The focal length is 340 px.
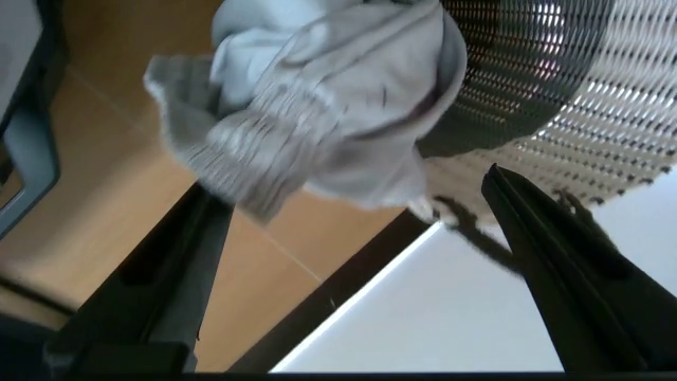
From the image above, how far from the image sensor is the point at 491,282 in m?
0.631

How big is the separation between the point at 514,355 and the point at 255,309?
1.785 feet

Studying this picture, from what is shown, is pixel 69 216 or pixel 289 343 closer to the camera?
pixel 69 216

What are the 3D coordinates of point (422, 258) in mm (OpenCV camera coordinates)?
(193, 151, 754)

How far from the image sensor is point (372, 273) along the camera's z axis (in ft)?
2.691

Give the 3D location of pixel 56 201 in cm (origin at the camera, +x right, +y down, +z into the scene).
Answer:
(-44.8, 1.9, 54.7)

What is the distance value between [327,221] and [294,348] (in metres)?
0.351

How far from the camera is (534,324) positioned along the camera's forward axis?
0.551m

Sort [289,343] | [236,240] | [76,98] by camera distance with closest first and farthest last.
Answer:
[76,98] < [236,240] < [289,343]

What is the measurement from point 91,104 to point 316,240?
0.477 m

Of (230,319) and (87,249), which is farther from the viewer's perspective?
(230,319)

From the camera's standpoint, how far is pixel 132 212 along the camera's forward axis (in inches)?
23.44

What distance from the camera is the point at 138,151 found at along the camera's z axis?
547 millimetres

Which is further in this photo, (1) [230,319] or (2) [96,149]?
(1) [230,319]

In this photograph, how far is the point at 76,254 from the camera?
0.598 m

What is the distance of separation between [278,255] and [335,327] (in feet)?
0.757

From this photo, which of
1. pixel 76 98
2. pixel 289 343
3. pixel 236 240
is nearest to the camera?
pixel 76 98

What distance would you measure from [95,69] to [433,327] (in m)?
0.704

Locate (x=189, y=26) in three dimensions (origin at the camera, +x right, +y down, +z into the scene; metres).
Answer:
(-0.204, -0.230, 0.481)

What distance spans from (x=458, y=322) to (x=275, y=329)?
0.455 metres

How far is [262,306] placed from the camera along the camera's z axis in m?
0.812

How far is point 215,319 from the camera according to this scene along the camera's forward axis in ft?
2.562

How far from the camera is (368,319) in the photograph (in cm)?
77.1
